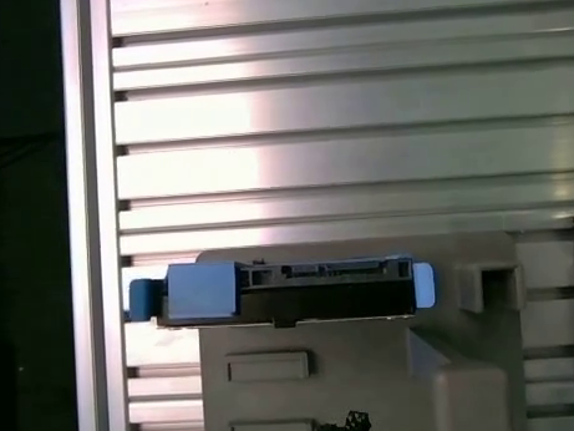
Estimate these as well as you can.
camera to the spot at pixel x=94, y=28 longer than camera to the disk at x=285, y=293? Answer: Yes
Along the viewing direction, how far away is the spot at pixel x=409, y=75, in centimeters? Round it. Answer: It's roughly 35 centimeters from the lens.
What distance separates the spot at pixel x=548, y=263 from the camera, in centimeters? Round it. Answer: It's about 33 centimeters away.
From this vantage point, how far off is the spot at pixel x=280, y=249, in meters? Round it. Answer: Close to 0.34 meters.
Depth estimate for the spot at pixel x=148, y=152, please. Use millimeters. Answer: Approximately 364 millimeters.
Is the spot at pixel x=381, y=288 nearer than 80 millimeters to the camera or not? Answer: No
